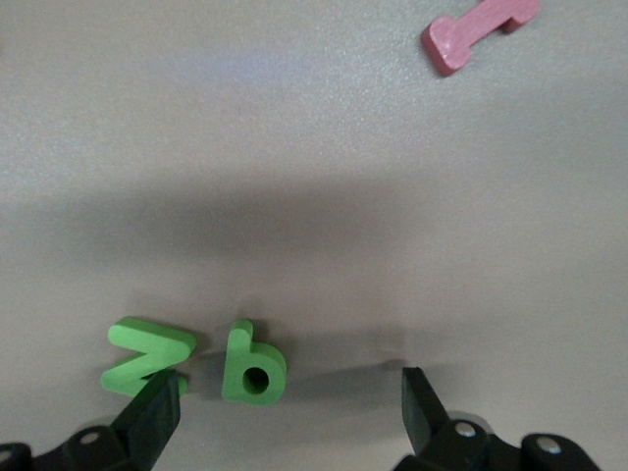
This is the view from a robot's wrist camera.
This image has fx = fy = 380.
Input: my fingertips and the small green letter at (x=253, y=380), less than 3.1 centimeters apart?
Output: Yes
